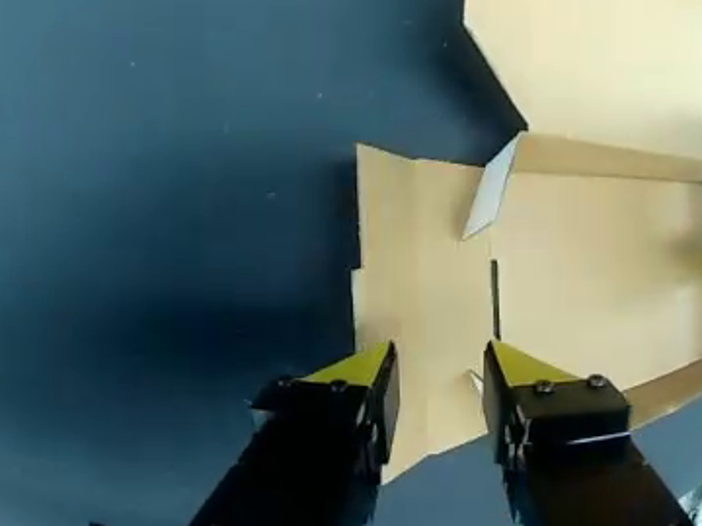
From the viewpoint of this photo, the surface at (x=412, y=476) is 0.19 metres away.
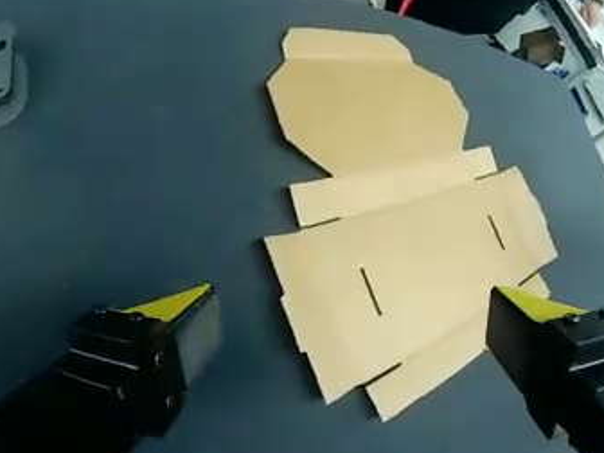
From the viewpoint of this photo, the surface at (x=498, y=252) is 0.40 metres away.
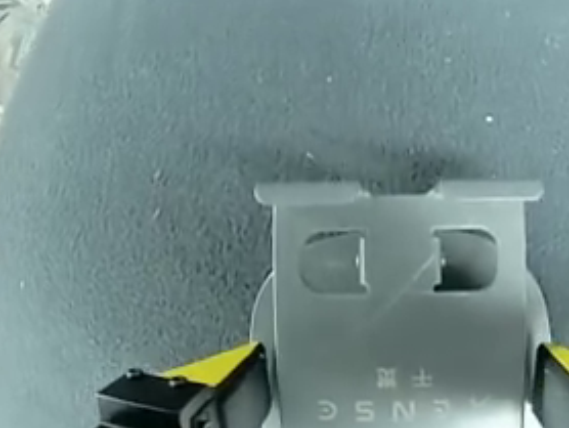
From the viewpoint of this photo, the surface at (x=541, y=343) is 0.09 metres away.
